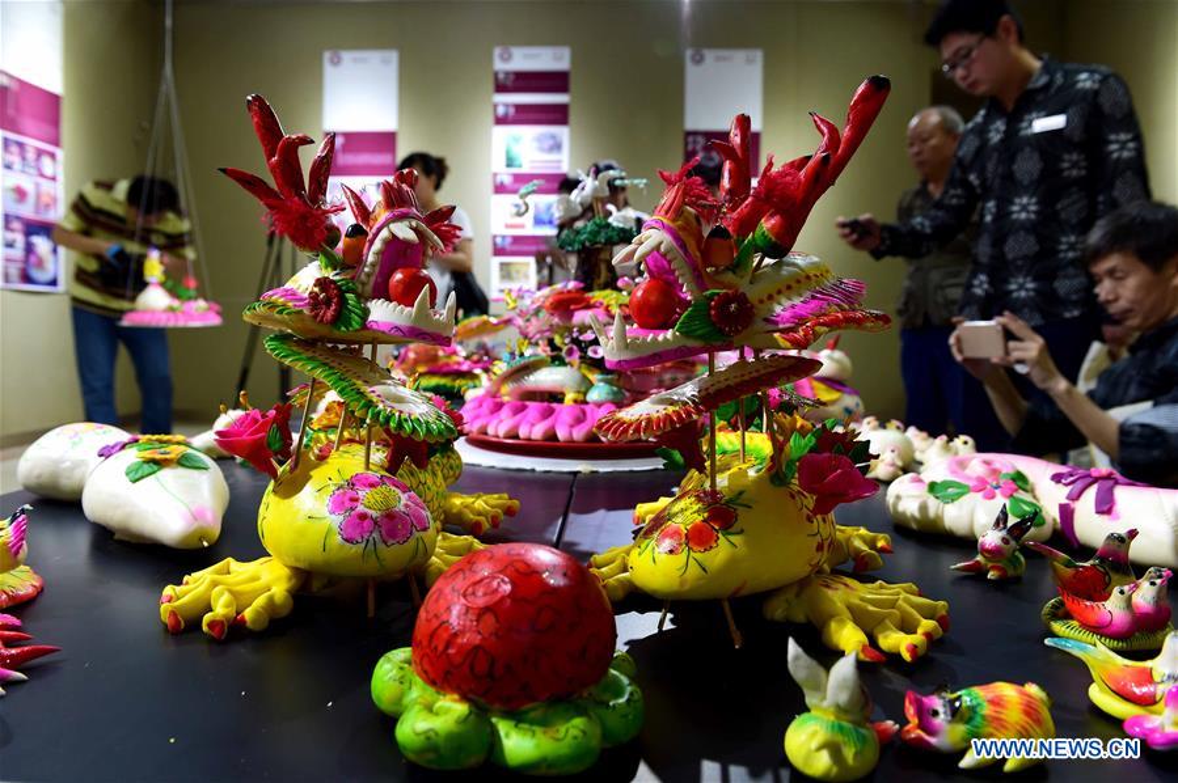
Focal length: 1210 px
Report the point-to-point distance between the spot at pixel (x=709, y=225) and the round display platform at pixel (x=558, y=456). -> 0.7 meters
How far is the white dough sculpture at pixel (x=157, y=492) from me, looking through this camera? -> 1.4 meters
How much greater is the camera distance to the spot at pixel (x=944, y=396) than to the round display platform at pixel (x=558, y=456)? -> 0.6 meters
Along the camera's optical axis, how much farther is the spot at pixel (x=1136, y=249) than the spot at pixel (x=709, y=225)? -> 0.5 meters
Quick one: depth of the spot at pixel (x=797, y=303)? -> 1.3 meters
